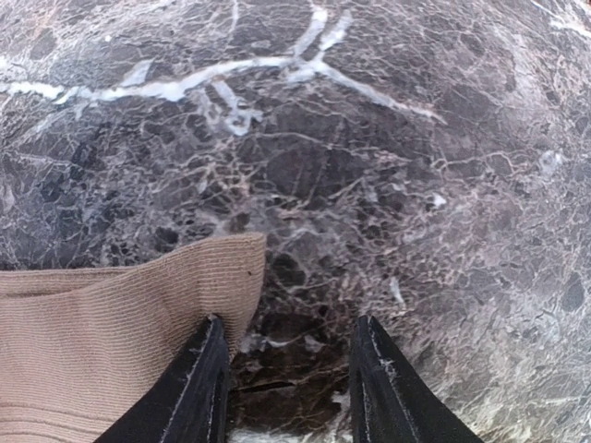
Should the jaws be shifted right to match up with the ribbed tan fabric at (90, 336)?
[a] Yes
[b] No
b
